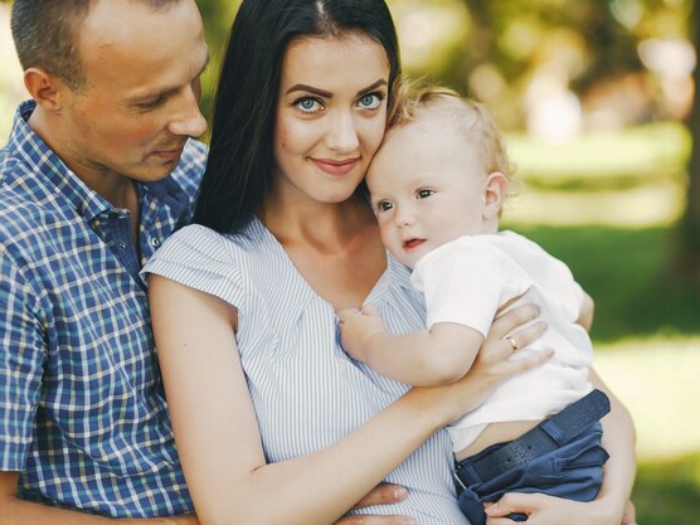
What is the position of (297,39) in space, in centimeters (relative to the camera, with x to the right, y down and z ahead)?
(-13, -56, 266)

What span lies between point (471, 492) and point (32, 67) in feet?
4.86

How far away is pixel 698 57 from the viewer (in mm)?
8078

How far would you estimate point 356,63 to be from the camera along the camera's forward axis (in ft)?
8.77

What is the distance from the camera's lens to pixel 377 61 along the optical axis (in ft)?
8.93

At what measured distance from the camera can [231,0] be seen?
11.9 m

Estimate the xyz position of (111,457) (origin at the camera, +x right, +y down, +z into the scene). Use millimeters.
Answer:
(-556, 455, 2480)

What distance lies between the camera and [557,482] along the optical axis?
2600mm

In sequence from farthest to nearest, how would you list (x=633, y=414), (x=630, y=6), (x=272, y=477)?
(x=630, y=6)
(x=633, y=414)
(x=272, y=477)

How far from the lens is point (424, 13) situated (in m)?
26.5

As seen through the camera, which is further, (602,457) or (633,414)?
(633,414)

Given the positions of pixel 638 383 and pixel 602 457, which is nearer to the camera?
pixel 602 457

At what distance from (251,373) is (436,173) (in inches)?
27.1

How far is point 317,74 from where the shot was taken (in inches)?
104

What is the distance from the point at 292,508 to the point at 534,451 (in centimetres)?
61

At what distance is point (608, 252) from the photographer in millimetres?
10469

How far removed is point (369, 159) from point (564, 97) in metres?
24.8

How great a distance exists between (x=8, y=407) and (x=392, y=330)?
0.98 m

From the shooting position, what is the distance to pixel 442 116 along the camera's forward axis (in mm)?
2766

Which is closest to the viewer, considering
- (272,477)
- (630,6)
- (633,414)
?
(272,477)

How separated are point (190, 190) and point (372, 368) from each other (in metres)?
0.84

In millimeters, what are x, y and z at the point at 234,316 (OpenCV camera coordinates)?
(-284, 133, 2623)

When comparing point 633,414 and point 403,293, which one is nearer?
point 403,293
